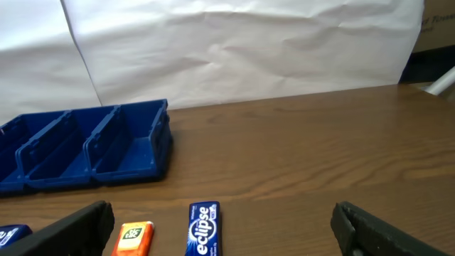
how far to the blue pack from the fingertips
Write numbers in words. nineteen centimetres
